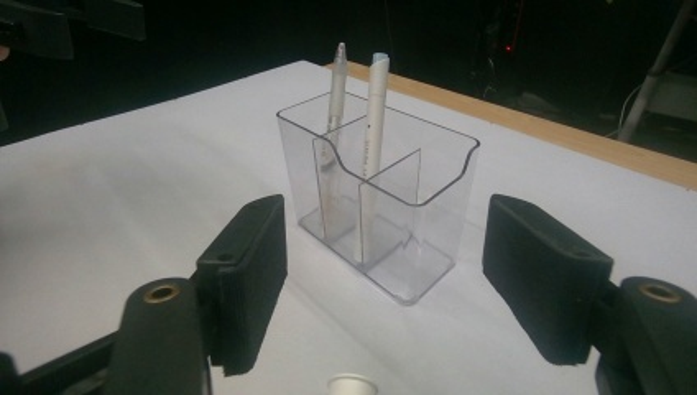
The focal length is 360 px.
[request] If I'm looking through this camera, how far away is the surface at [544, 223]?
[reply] about 8.0 cm
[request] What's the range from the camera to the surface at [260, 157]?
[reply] about 40.5 cm
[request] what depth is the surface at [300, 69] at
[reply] about 64.4 cm
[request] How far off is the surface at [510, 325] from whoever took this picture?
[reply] about 22.5 cm
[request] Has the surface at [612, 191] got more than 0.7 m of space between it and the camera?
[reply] no
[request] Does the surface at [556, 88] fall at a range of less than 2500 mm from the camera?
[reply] yes
